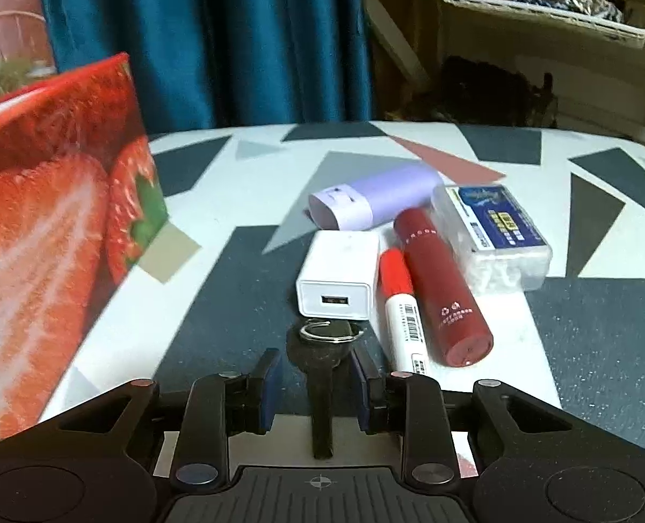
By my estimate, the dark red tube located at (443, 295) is 179 mm from the camera.
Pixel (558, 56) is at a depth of 799 mm.
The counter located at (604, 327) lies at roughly 176 mm from the camera.
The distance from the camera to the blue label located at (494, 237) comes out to 200 mm.
